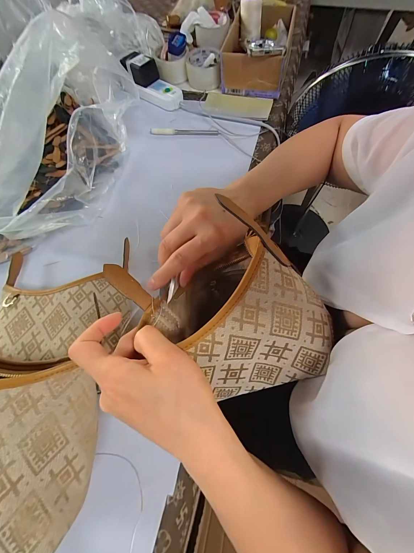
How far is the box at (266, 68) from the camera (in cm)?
58.7
